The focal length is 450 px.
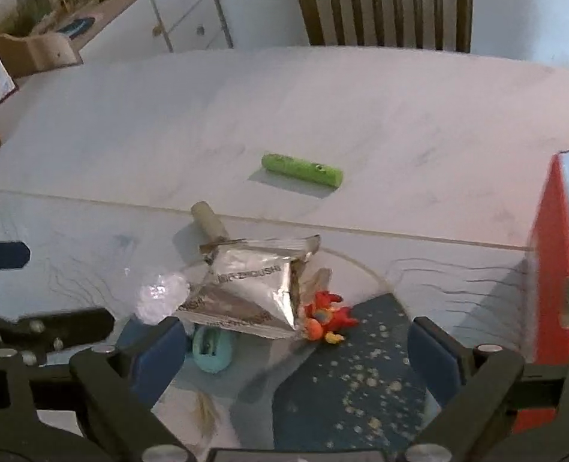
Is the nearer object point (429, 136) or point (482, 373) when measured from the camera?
point (482, 373)

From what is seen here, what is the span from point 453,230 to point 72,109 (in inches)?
22.97

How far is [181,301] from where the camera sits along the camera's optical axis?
12.96 inches

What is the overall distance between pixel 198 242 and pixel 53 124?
1.302 feet

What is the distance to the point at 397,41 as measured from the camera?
109.2 centimetres

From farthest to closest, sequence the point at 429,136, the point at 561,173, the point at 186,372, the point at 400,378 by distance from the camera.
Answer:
the point at 429,136 → the point at 186,372 → the point at 400,378 → the point at 561,173

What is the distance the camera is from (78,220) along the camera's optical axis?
0.459 m

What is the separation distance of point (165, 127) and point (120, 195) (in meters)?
0.113

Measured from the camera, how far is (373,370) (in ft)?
0.958

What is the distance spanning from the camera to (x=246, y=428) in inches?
11.18

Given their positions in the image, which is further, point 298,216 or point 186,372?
point 298,216

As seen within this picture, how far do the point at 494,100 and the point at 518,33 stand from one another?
839 mm

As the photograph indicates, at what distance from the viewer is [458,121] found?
0.428 m

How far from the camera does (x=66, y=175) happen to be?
520 mm

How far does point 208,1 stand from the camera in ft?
3.901

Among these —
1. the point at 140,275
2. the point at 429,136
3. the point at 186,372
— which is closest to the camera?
the point at 186,372

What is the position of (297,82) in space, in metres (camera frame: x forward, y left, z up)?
(0.531, -0.016, 0.182)

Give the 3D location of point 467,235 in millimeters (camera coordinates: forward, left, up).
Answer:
(343, -148, -4)

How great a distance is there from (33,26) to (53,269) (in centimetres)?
76.7

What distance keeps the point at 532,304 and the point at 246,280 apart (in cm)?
19.6

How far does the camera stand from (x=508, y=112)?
16.62 inches

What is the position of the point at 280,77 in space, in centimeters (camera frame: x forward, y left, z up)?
(54.3, 0.6, 19.3)

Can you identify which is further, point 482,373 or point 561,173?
point 561,173
